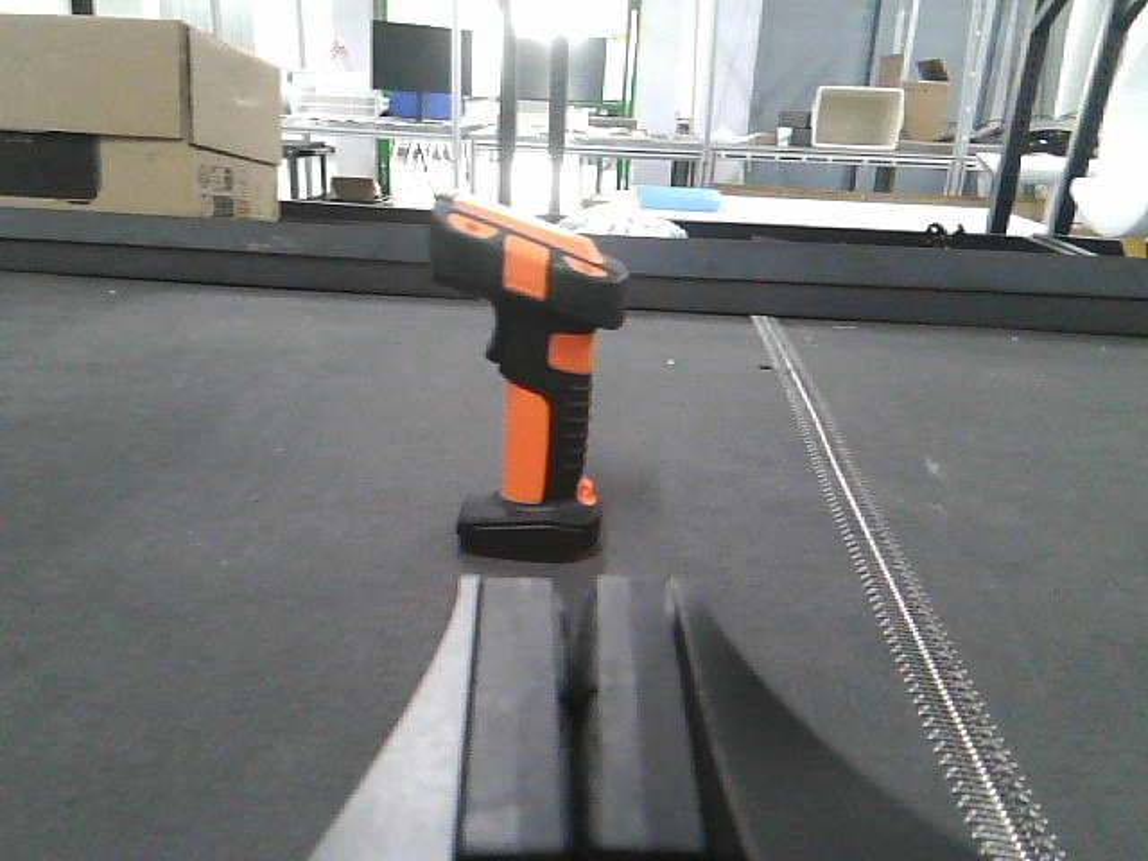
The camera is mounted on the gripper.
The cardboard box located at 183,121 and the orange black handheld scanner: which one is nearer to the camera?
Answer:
the orange black handheld scanner
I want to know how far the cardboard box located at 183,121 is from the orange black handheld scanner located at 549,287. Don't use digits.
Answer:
eight hundred forty-seven millimetres
